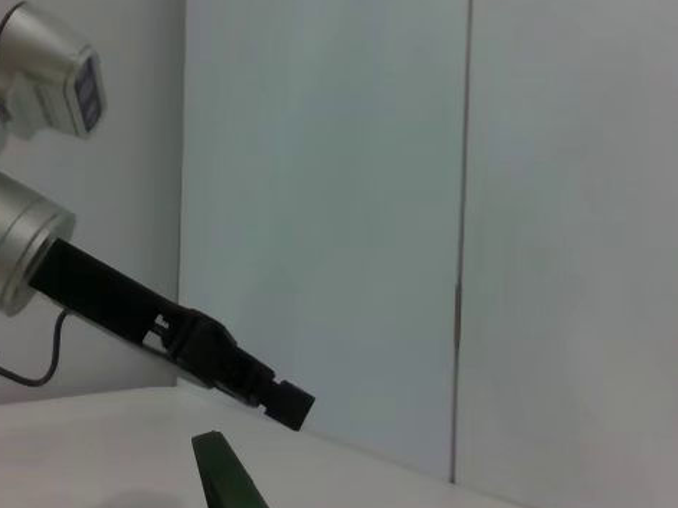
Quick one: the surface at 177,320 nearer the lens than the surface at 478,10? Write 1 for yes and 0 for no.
1
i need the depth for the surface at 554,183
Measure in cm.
About 60.0 centimeters from the camera.
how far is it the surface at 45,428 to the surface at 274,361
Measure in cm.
The distance is about 21.8 centimeters.
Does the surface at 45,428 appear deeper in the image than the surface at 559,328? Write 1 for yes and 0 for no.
1
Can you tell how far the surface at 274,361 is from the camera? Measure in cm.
84.8 centimeters.
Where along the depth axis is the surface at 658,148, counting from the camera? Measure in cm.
Somewhere near 54.4 centimeters.
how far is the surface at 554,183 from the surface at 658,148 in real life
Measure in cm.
Around 7.6 centimeters, point to point.
